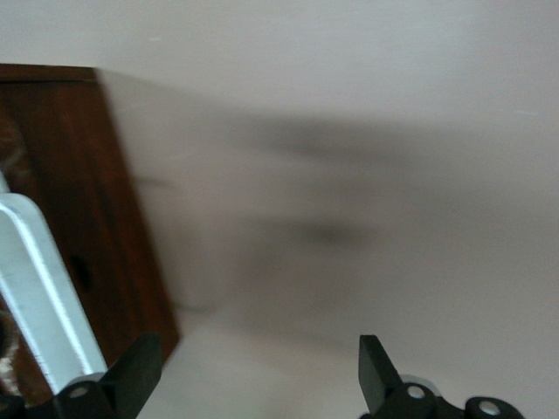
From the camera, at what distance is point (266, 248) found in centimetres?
38.0

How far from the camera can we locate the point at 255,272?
0.400 meters

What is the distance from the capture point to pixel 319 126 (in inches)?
12.15

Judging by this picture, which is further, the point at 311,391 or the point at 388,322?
the point at 311,391

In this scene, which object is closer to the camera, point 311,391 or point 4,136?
point 4,136

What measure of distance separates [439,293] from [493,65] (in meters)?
0.217

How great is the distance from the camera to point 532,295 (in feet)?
1.069

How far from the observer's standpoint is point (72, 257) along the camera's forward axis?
30.2 centimetres

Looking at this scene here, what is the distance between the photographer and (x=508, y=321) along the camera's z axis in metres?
0.344

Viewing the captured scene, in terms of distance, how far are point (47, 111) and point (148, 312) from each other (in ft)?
0.797

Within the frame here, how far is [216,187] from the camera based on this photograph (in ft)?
1.194

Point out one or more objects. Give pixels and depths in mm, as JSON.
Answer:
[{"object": "white handle", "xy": [39, 288], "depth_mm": 247}]

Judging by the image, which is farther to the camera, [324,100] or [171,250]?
[171,250]

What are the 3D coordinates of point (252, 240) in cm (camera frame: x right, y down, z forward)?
(-3.3, 3.0, 38.1)

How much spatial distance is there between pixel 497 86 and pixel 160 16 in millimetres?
291

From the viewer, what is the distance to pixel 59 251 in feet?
0.945

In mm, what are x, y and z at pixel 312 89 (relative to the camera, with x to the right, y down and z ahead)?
(27, -109, 297)

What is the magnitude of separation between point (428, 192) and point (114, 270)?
12.70 inches
